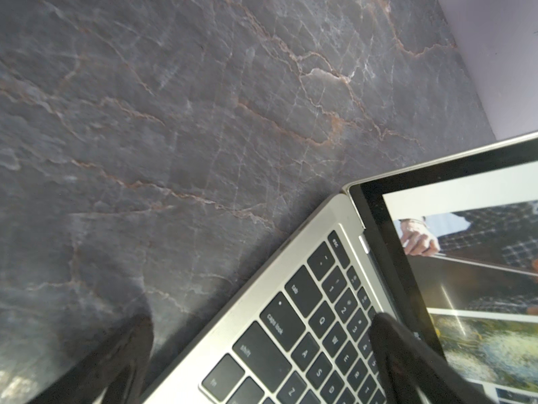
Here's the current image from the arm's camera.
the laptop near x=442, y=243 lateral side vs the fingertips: right
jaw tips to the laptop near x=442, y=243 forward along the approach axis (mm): 42
